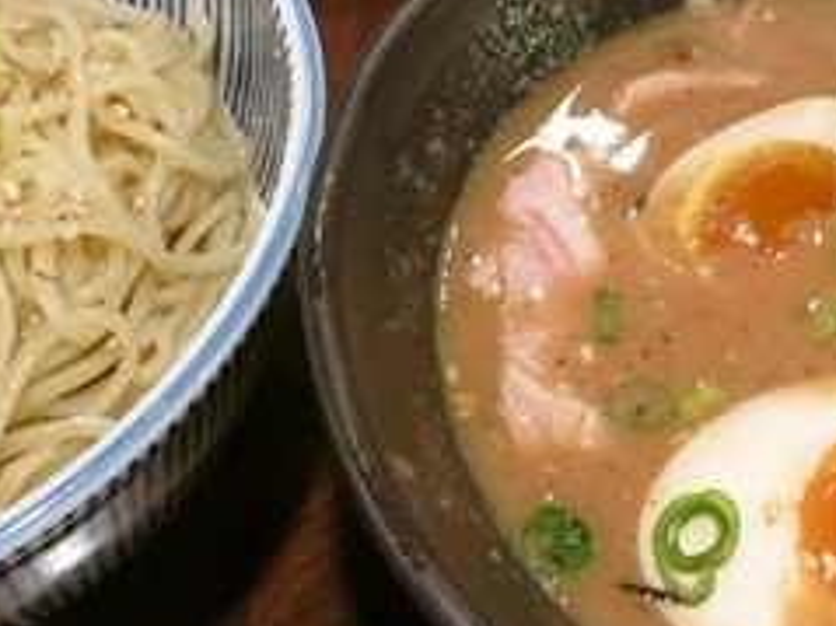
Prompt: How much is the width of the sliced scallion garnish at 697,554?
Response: 1 centimeter

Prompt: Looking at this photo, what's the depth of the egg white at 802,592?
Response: 22 centimeters

